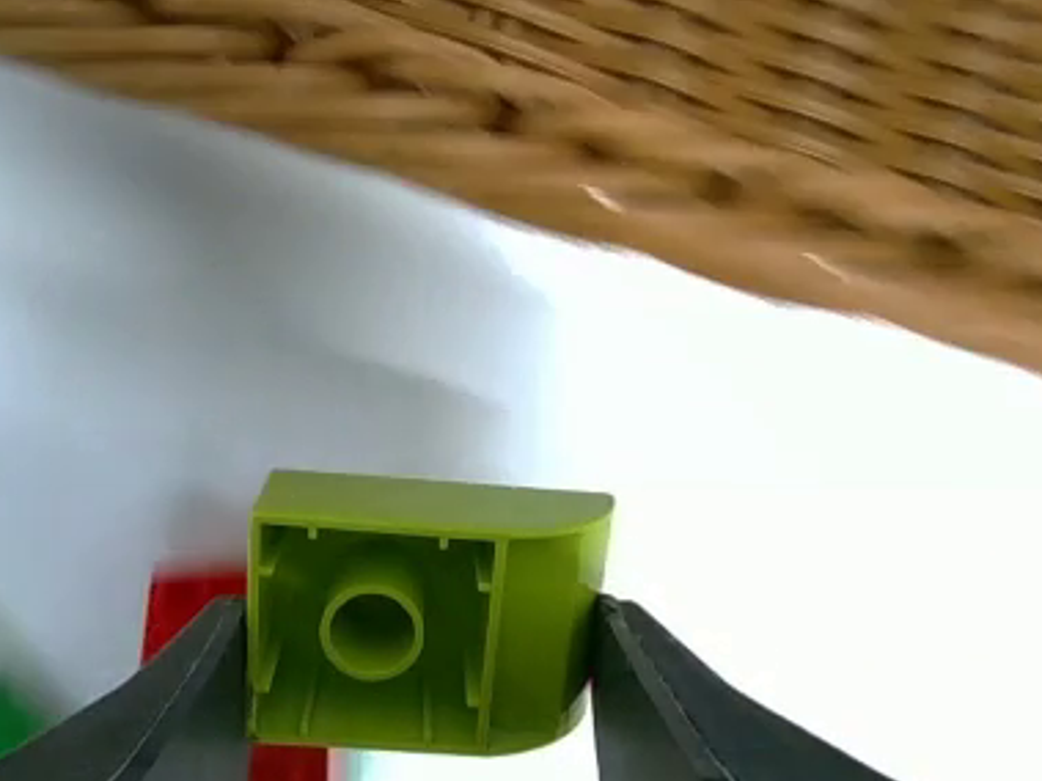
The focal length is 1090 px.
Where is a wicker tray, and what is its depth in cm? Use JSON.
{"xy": [562, 9], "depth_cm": 16.8}
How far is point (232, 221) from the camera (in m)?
0.183
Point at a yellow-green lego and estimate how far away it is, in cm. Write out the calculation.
Position in the image: (419, 609)
Opposite edges: (249, 604), (586, 627)
Apparent span = √((586 − 249)² + (627 − 604)²) = 338 px
Real span ≈ 4.2 cm
Distance from the camera = focal length × real span ÷ apparent span = 1090 × 4.2 ÷ 338 = 13.5 cm
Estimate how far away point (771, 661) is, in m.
0.203
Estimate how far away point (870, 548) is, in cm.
19.7
